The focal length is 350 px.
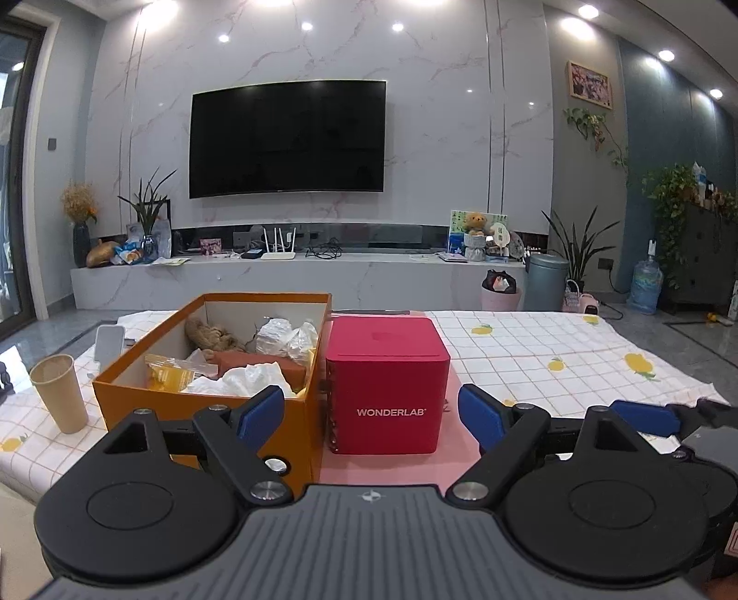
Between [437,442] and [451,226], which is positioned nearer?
[437,442]

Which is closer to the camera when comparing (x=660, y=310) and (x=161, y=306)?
(x=161, y=306)

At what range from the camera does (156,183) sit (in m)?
1.812

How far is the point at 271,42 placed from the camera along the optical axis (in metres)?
1.598

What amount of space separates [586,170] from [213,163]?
8.089 ft

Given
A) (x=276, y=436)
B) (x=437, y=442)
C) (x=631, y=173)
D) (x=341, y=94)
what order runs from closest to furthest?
(x=276, y=436) < (x=437, y=442) < (x=341, y=94) < (x=631, y=173)

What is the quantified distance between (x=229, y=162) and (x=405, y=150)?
3.403ft

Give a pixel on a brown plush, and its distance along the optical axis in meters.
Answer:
(212, 335), 0.440 meters

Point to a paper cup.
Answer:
(60, 393)

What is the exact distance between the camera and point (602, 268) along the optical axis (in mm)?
2181

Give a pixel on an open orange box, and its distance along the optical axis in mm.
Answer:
(295,420), 228 mm

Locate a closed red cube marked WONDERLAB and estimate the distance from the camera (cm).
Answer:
(388, 393), 31.0 cm

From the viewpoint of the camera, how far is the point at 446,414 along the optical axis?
402 mm

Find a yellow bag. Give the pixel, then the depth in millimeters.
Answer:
(169, 376), 298 millimeters

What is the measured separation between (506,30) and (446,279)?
1797 mm

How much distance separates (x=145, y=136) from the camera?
5.587ft

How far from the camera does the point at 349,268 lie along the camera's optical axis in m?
1.827

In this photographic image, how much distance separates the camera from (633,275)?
2101 millimetres

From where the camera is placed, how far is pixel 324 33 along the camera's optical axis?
1601 mm

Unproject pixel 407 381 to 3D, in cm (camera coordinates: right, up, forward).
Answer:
(3.3, -6.6, 30.7)

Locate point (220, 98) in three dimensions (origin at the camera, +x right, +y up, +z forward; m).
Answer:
(-0.890, 1.238, 1.609)

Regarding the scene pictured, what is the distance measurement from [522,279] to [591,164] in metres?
1.112
